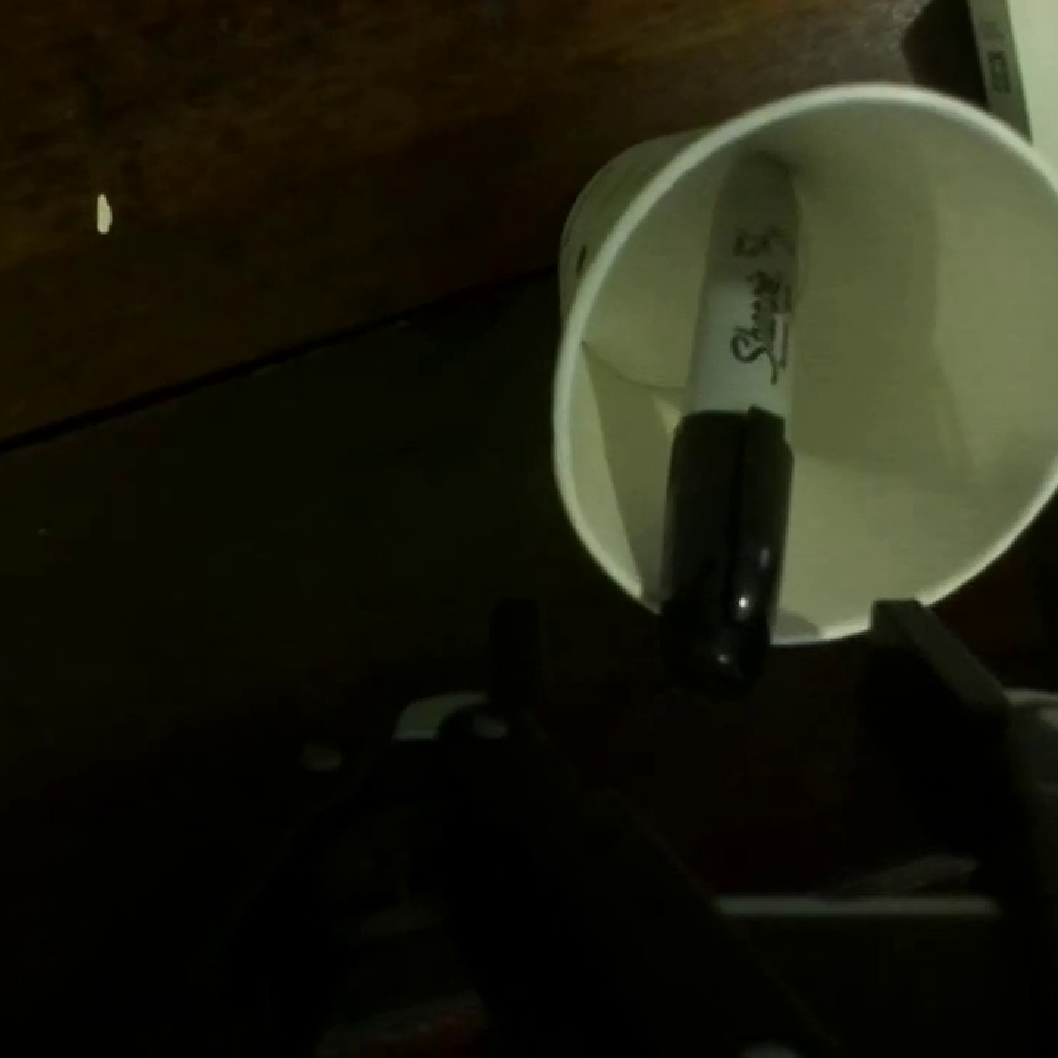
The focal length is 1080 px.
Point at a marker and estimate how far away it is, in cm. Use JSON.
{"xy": [731, 457], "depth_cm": 18.4}
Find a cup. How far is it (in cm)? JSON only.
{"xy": [947, 343], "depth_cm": 19.9}
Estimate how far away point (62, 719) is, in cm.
31.5
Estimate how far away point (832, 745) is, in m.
0.338
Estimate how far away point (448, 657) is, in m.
0.315
